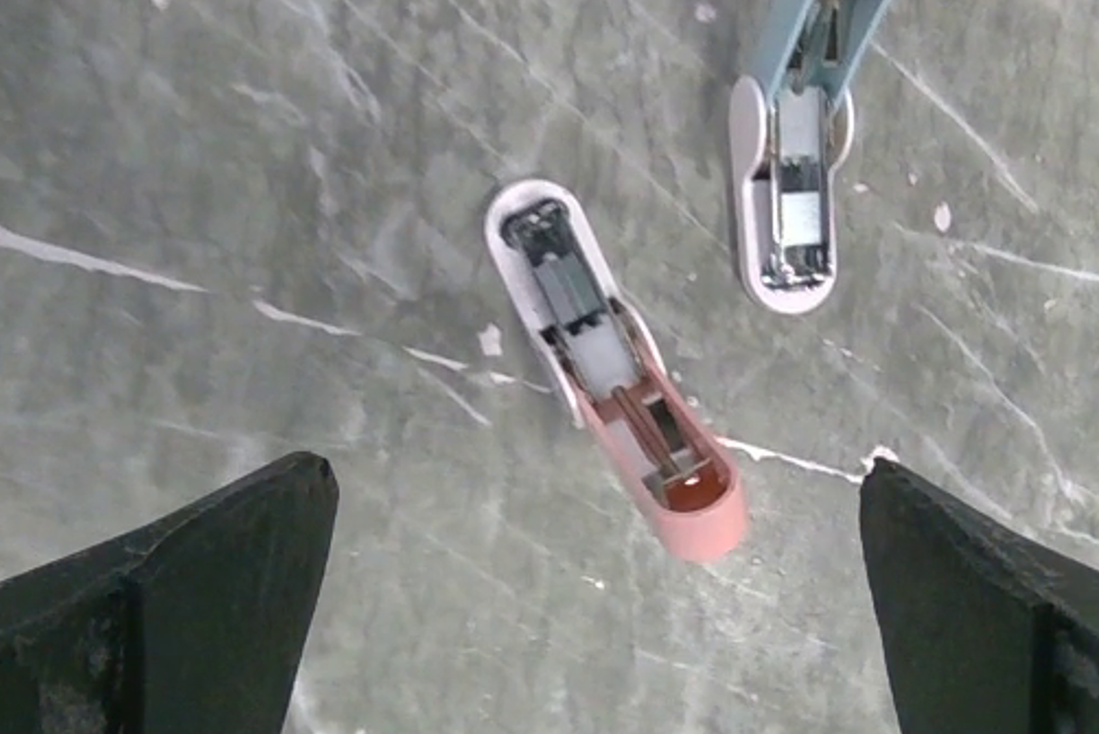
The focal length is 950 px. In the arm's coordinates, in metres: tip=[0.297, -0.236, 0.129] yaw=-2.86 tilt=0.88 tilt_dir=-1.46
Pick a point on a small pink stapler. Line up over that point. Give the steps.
Small pink stapler: pixel (590, 336)
Where the gripper would land: (526, 414)
Gap right in the picture ≈ 0.016 m
Gap up in the picture ≈ 0.022 m
Picture right, in the arm's axes = (cos(yaw), sin(yaw)) = (cos(-2.86), sin(-2.86)) = (-0.961, -0.278)
Picture up, in the arm's axes = (-sin(yaw), cos(yaw)) = (0.278, -0.961)
Move = gap right × picture right + gap up × picture up = 0.016 × (-0.961, -0.278) + 0.022 × (0.278, -0.961) = (-0.009, -0.026) m
New position = tip + move = (0.297, -0.236) + (-0.009, -0.026) = (0.288, -0.262) m
Length of the move = √((-0.009)² + (-0.026)²) = 0.028 m
Lined up to begin with (within 0.02 m)? 0.028 ≥ 0.02, so no
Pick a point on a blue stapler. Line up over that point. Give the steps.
Blue stapler: pixel (791, 99)
Where the gripper would land: (526, 414)
Gap right in the picture ≈ 0.069 m
Gap up in the picture ≈ 0.087 m
Picture right, in the arm's axes = (cos(yaw), sin(yaw)) = (cos(-2.86), sin(-2.86)) = (-0.961, -0.278)
Picture up, in the arm's axes = (-sin(yaw), cos(yaw)) = (0.278, -0.961)
Move = gap right × picture right + gap up × picture up = 0.069 × (-0.961, -0.278) + 0.087 × (0.278, -0.961) = (-0.042, -0.103) m
New position = tip + move = (0.297, -0.236) + (-0.042, -0.103) = (0.255, -0.339) m
Length of the move = √((-0.042)² + (-0.103)²) = 0.111 m
Lined up to begin with (within 0.02 m)? 0.111 ≥ 0.02, so no
